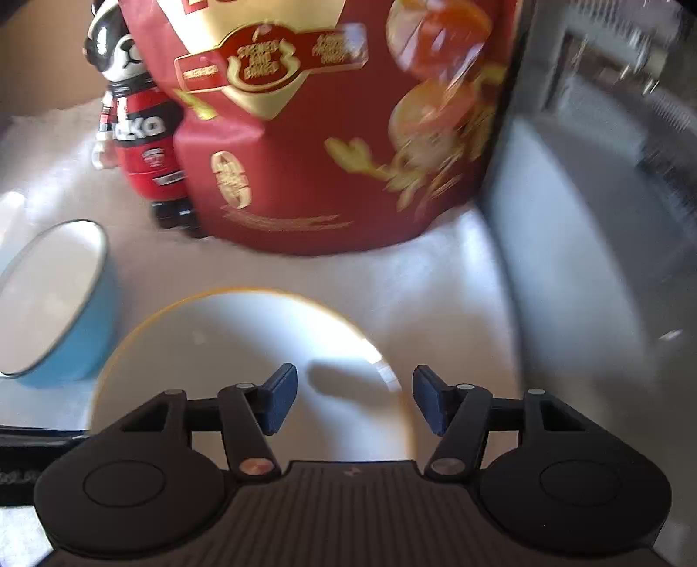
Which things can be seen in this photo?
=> Red pouch, figurine, round white dish, blue-sided cup or bowl, pale cloth, black gripper
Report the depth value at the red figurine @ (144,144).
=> 0.182 m
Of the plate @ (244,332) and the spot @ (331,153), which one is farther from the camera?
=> the spot @ (331,153)
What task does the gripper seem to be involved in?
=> Handling items on a table
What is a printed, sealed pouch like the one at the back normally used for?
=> It is normally used for packaging and storing food such as snacks.
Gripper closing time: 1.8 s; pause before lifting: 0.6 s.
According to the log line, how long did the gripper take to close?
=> The gripper took 1.8 s to close.
